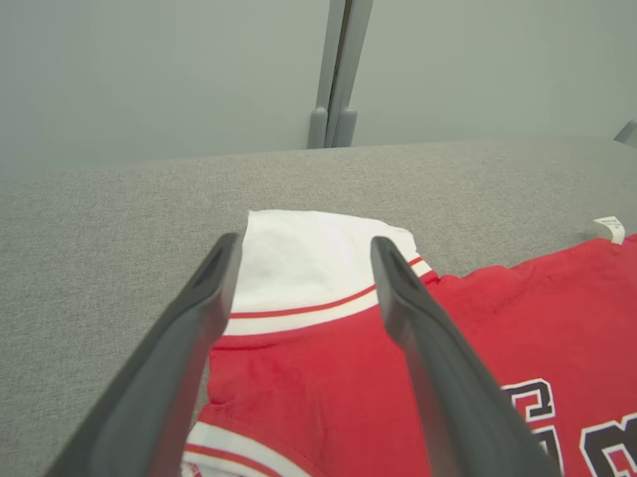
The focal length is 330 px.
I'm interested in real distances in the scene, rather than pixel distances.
- Report the point-to-point distance between the point at (358, 409) and the point at (196, 199). Tell me briefly.
- Looks like 8.4 in.
- From the camera's viewpoint, is the point at (358, 409) closer in than the point at (50, 33)?
- yes
- From where this photo was taken, how far away is the point at (340, 81)? Tell me briefly.
- The camera is 27.2 in from the point at (340, 81).
